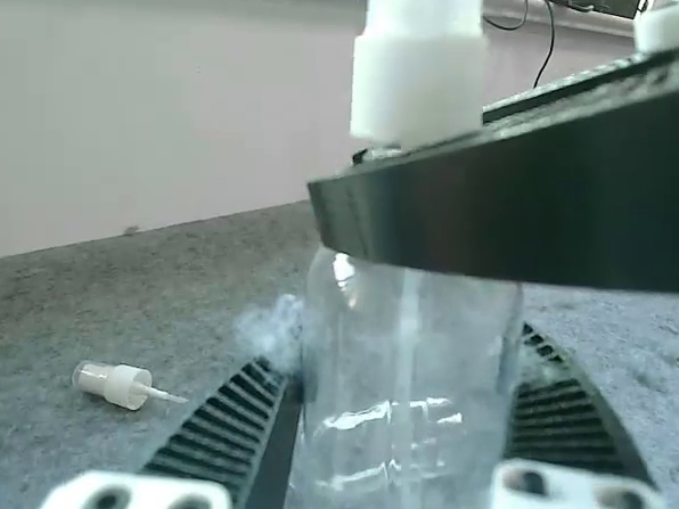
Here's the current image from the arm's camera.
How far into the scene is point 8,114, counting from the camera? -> Its depth is about 0.390 metres.
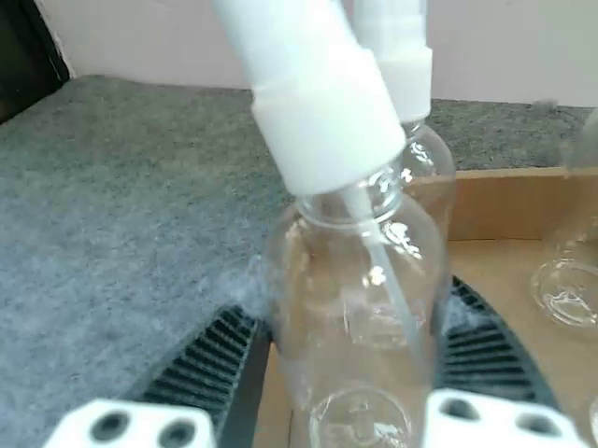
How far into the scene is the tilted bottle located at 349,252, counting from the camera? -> Its depth is about 0.086 metres.
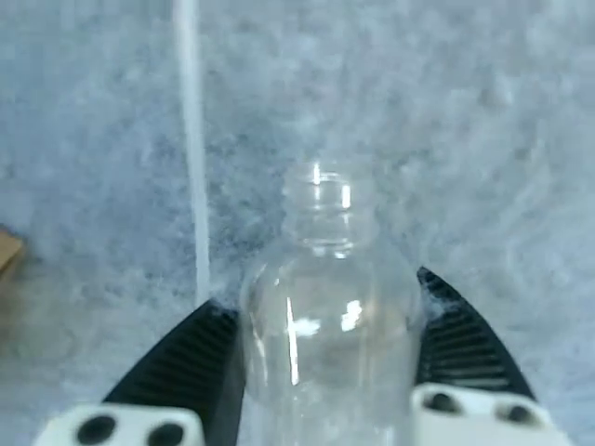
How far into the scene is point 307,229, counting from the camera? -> Its depth is about 0.127 metres.
